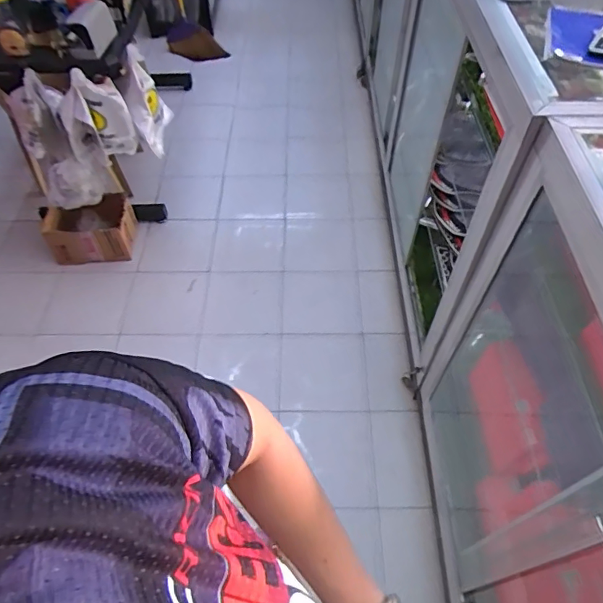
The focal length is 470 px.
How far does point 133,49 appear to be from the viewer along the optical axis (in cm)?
163.1

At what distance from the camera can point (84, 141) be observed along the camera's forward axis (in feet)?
5.555

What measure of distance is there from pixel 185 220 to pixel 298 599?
2053 mm

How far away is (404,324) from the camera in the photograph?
70.85 inches

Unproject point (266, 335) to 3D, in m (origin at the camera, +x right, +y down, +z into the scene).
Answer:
(-0.135, 0.132, 1.822)

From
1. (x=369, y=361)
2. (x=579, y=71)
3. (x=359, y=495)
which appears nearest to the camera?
(x=579, y=71)

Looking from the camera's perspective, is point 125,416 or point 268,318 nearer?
point 125,416

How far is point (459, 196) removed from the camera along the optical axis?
1536 millimetres

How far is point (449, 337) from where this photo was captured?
127.2 cm

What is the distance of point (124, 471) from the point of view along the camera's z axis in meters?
0.213

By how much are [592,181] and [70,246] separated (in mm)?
1791

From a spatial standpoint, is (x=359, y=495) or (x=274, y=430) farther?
(x=359, y=495)

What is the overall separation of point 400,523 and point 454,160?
1.215m

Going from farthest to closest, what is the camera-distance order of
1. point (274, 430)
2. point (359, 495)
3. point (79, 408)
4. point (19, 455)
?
1. point (359, 495)
2. point (274, 430)
3. point (79, 408)
4. point (19, 455)

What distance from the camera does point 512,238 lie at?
88.1 centimetres

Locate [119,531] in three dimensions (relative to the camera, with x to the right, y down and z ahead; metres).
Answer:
(-0.075, 0.094, 0.193)

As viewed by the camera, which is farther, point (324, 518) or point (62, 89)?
point (62, 89)

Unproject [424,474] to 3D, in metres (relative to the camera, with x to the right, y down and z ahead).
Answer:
(0.386, 0.541, 1.478)

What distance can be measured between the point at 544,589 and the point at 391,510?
0.508m

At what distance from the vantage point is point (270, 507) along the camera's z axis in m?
0.448

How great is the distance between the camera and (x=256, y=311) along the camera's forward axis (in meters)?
1.908

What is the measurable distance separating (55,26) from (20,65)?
201mm

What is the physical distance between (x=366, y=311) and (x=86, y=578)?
1.871m
